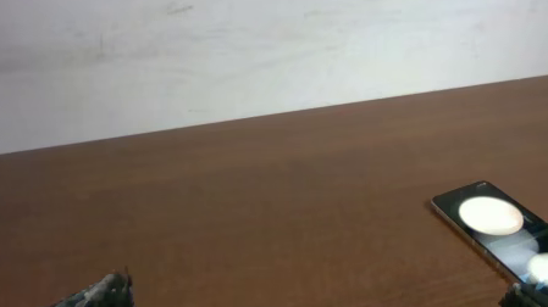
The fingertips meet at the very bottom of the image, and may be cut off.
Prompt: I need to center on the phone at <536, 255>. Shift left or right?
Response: For the phone at <536, 255>, it's right.

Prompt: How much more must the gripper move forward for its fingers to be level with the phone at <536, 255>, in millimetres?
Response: Approximately 186 millimetres.

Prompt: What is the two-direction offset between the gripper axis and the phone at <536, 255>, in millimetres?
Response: It's 174 millimetres right and 138 millimetres down in the gripper's frame.

